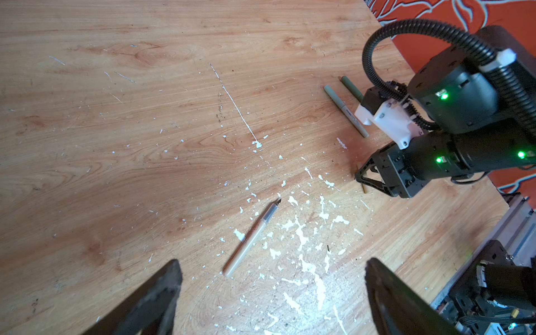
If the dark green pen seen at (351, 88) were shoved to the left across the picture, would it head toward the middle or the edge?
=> the middle
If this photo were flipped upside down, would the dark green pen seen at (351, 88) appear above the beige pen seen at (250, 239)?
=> no
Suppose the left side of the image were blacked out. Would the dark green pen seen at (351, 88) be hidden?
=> no
